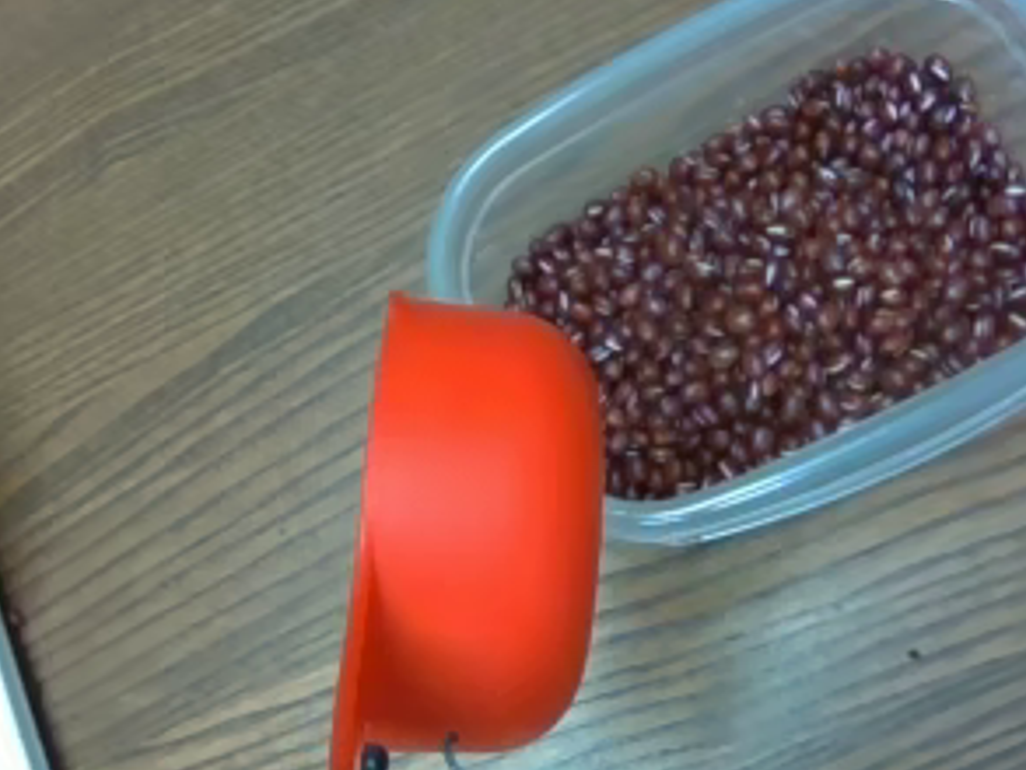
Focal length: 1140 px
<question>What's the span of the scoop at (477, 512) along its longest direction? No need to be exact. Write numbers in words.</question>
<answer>Fifty-three millimetres.</answer>
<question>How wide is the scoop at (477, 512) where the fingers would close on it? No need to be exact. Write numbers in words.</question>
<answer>Twenty-eight millimetres.</answer>
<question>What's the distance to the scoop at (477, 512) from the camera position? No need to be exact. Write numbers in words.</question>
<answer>One hundred twenty-seven millimetres.</answer>
